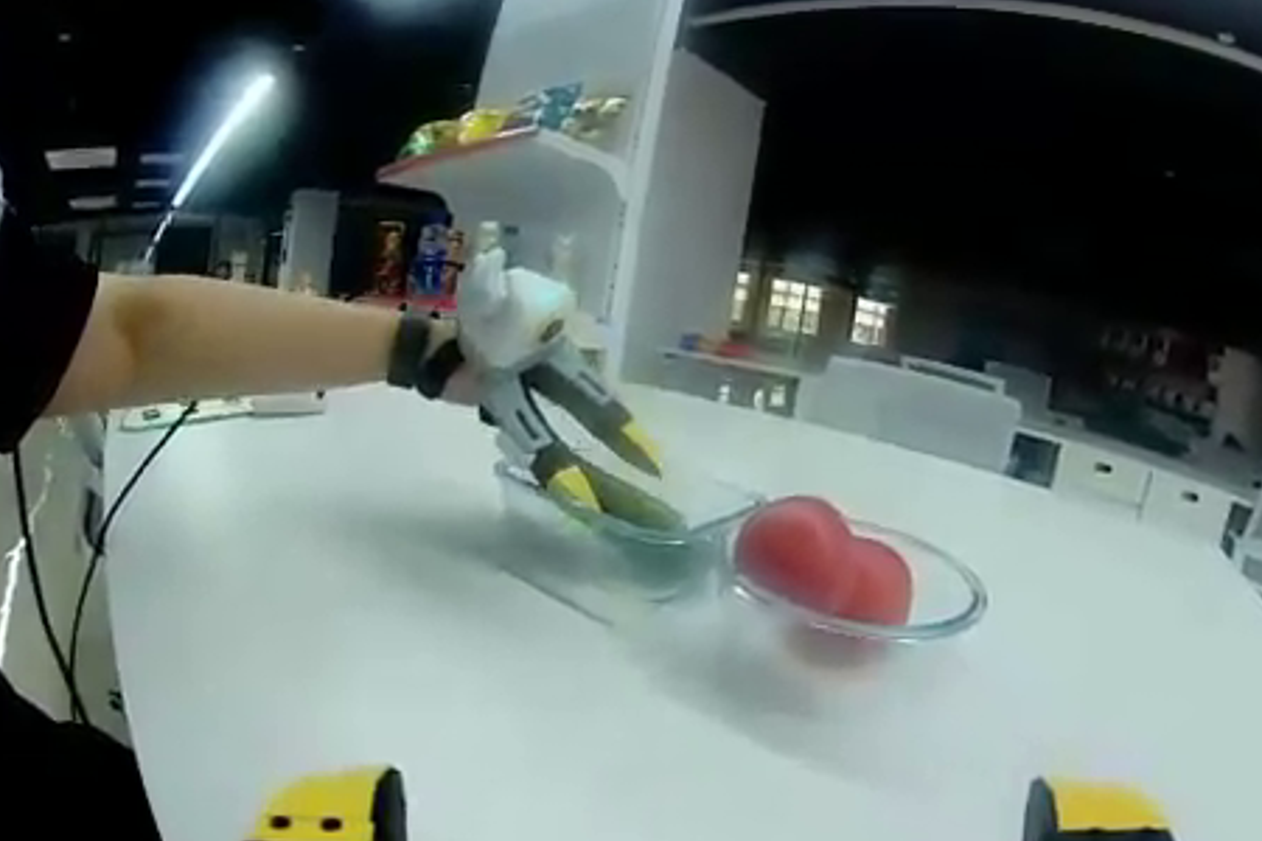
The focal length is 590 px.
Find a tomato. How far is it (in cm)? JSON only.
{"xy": [797, 539], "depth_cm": 29.5}
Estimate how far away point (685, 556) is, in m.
0.38
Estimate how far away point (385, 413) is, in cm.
81.7
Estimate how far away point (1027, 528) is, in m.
0.71
